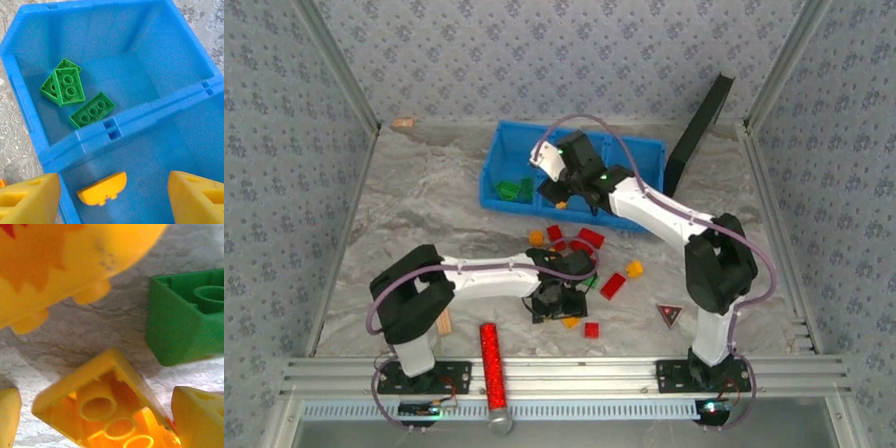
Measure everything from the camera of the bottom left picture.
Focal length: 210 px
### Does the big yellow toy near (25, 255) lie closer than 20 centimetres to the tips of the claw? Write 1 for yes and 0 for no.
1

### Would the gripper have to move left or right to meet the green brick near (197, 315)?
right

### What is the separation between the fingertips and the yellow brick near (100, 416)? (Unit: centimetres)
around 1.9 centimetres

